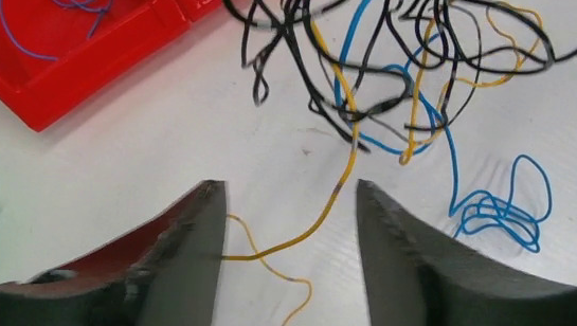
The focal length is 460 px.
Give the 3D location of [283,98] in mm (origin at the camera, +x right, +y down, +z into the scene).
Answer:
(-4, -44, 311)

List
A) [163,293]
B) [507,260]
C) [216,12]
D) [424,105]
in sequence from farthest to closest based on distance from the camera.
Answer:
[216,12]
[424,105]
[507,260]
[163,293]

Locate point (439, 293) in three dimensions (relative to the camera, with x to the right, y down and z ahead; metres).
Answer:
(0.021, 0.018, 0.065)

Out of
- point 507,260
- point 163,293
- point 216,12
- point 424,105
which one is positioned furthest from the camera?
point 216,12

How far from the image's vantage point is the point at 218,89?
315mm

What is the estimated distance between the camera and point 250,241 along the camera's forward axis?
286 mm

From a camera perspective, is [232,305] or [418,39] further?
[418,39]

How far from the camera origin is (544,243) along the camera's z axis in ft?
0.905

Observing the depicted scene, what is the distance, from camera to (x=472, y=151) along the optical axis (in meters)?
0.294

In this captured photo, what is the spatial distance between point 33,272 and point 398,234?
268mm

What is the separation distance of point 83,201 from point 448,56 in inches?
10.31

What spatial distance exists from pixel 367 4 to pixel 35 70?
0.241 meters

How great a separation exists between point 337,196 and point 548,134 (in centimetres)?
14.4

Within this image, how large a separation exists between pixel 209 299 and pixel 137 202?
0.624 feet

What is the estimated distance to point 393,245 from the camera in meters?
0.094

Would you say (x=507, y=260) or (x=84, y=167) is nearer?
(x=507, y=260)

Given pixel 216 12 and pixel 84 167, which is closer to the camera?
pixel 84 167

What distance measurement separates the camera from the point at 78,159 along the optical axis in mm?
307

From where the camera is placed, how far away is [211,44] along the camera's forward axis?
1.067 feet

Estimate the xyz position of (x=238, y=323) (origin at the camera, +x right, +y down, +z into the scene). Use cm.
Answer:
(-2.9, 9.3, 27.3)

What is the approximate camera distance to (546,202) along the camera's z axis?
0.282 metres

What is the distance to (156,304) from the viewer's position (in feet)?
0.253

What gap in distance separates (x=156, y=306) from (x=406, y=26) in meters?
0.292
